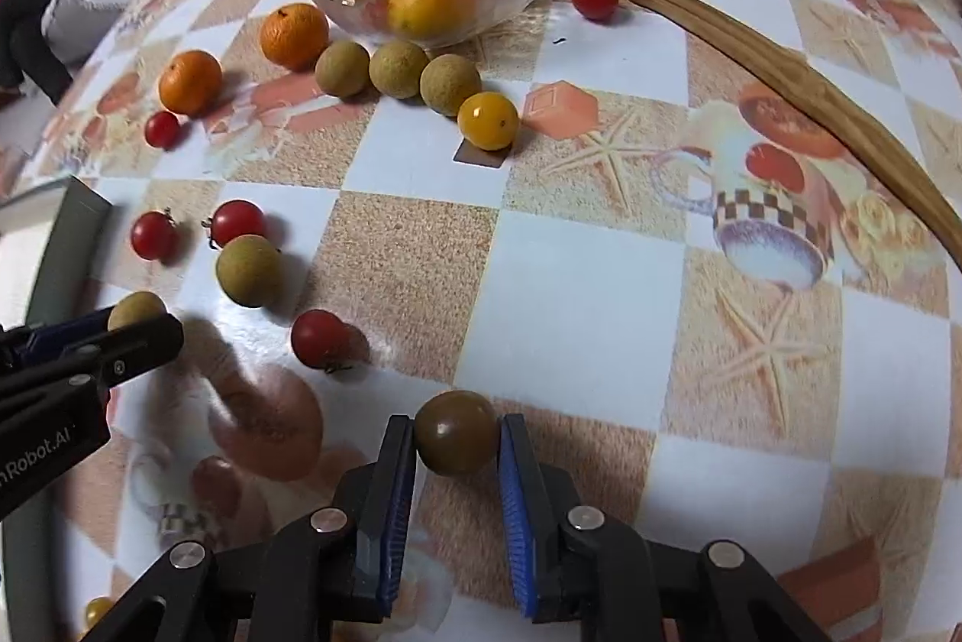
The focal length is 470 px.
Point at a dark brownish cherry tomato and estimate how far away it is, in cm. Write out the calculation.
Position in the image: (456, 431)
Opposite edges: (456, 390), (456, 477)
Span in the image = 477 − 390 = 87 px
Physical span ≈ 2.2 cm
Distance from the camera = focal length × physical span ÷ span in the image = 470 × 2.2 ÷ 87 = 11.9 cm
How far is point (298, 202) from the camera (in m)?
0.182
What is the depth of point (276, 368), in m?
0.161
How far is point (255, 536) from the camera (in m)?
0.144
